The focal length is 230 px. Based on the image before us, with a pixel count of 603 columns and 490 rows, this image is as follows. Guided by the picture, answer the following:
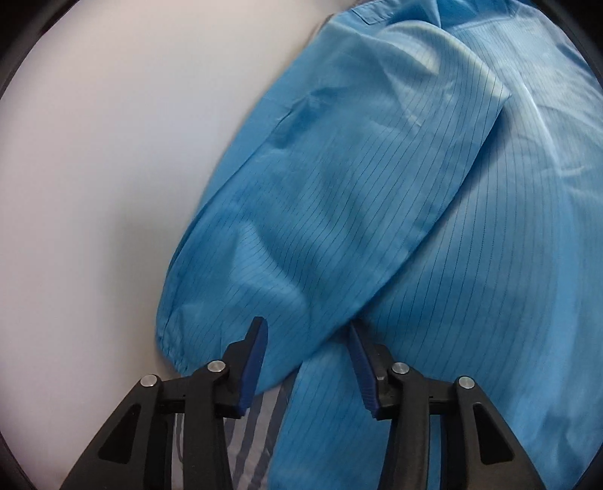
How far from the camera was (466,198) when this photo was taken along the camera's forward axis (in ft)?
0.291

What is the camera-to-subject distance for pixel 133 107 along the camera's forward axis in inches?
5.12

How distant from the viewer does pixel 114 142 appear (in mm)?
131

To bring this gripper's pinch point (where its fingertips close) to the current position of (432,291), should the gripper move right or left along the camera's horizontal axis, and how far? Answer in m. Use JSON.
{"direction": "right", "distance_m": 0.059}

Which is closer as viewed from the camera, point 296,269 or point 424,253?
point 424,253

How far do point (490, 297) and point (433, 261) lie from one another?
3.3cm

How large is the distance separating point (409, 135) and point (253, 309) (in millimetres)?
145

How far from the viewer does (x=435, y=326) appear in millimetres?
87

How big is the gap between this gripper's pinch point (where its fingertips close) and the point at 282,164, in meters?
0.116

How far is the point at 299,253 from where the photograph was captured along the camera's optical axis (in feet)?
0.451

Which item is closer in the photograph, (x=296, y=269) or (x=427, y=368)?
(x=427, y=368)

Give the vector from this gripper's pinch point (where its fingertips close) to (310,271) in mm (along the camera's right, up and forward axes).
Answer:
(7, 29, 2)

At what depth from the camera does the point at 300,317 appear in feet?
0.423

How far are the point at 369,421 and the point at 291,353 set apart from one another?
6.0 cm

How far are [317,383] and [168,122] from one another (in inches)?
9.27

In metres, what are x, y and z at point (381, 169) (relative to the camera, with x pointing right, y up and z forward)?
(0.049, 0.051, 0.120)

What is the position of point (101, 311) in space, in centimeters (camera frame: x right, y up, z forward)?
(-18.0, -5.0, 15.7)

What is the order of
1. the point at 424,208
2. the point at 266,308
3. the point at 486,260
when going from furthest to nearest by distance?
the point at 266,308
the point at 424,208
the point at 486,260

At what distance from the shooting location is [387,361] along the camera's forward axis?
7.9cm

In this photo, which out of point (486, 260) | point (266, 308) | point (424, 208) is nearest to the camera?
point (486, 260)

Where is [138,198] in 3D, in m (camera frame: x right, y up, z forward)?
(-0.137, 0.052, 0.167)

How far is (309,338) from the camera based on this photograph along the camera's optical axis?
0.124m

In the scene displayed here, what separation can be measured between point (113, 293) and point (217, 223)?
0.399ft

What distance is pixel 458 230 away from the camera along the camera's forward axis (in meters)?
0.088

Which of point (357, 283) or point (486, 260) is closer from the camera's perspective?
point (486, 260)

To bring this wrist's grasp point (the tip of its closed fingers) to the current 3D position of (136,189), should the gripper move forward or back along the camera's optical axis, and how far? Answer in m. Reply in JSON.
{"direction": "forward", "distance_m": 0.033}

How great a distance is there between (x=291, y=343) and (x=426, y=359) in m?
0.074
